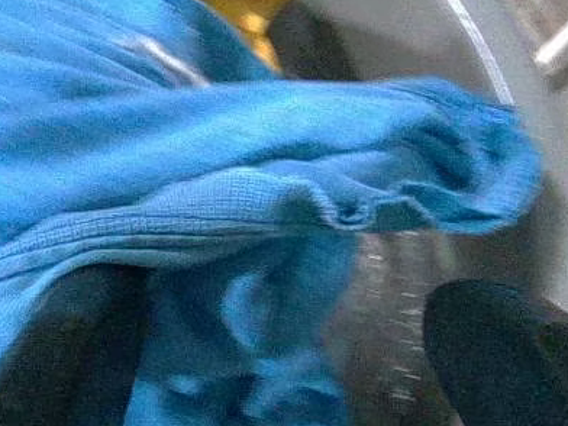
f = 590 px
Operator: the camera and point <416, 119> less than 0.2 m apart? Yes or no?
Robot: yes
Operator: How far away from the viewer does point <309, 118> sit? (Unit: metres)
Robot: 0.105 m
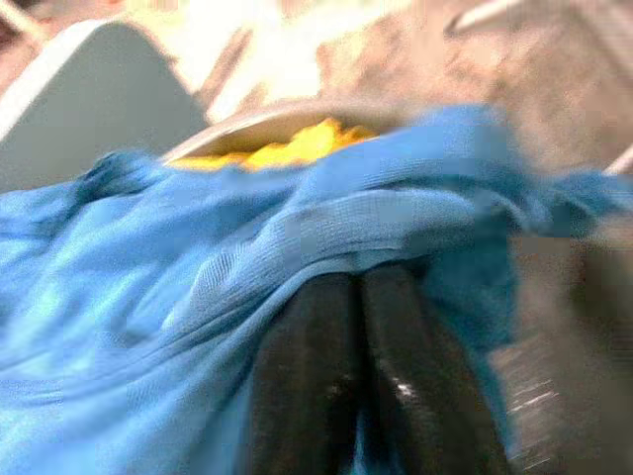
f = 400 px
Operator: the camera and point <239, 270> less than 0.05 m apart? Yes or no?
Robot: no
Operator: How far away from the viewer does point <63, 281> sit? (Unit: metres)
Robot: 0.131 m
